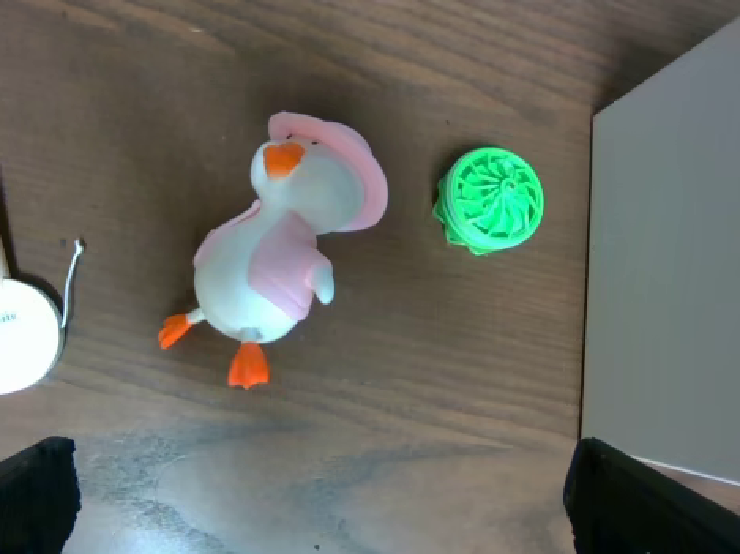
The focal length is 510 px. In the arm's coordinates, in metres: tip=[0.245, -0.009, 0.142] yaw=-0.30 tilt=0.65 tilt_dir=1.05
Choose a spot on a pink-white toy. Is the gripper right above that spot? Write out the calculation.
Pink-white toy: pixel (264, 270)
Going straight down, the gripper lands at: (260, 409)
Gap right in the image ≈ -0.002 m
Gap up in the image ≈ 0.058 m
Image right, in the arm's axes = (cos(yaw), sin(yaw)) = (cos(-0.30), sin(-0.30)) = (0.955, -0.296)
Image up, in the arm's axes = (-sin(yaw), cos(yaw)) = (0.296, 0.955)
Move = gap right × image right + gap up × image up = -0.002 × (0.955, -0.296) + 0.058 × (0.296, 0.955) = (0.015, 0.056) m
Target = tip + move = (0.245, -0.009) + (0.015, 0.056) = (0.260, 0.047) m
Distance to move = √(0.015² + 0.056²) = 0.058 m
Lined up (within 0.02 m)? 0.058 ≥ 0.02, so no
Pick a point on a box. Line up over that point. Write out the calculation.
Box: pixel (698, 389)
Going straight down, the gripper lands at: (260, 409)
Gap right in the image ≈ 0.166 m
Gap up in the image ≈ 0.012 m
Image right, in the arm's axes = (cos(yaw), sin(yaw)) = (cos(-0.30), sin(-0.30)) = (0.955, -0.296)
Image up, in the arm's axes = (-sin(yaw), cos(yaw)) = (0.296, 0.955)
Move = gap right × image right + gap up × image up = 0.166 × (0.955, -0.296) + 0.012 × (0.296, 0.955) = (0.162, -0.038) m
Target = tip + move = (0.245, -0.009) + (0.162, -0.038) = (0.407, -0.047) m
Distance to move = √(0.162² + (-0.038)²) = 0.166 m
Already lined up (within 0.02 m)? 0.166 ≥ 0.02, so no
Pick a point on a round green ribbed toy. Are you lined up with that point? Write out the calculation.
Round green ribbed toy: pixel (488, 210)
Going straight down, the gripper lands at: (260, 409)
Gap right in the image ≈ 0.107 m
Gap up in the image ≈ 0.097 m
Image right, in the arm's axes = (cos(yaw), sin(yaw)) = (cos(-0.30), sin(-0.30)) = (0.955, -0.296)
Image up, in the arm's axes = (-sin(yaw), cos(yaw)) = (0.296, 0.955)
Move = gap right × image right + gap up × image up = 0.107 × (0.955, -0.296) + 0.097 × (0.296, 0.955) = (0.131, 0.061) m
Target = tip + move = (0.245, -0.009) + (0.131, 0.061) = (0.376, 0.052) m
Distance to move = √(0.131² + 0.061²) = 0.145 m
Lined up (within 0.02 m)? 0.145 ≥ 0.02, so no
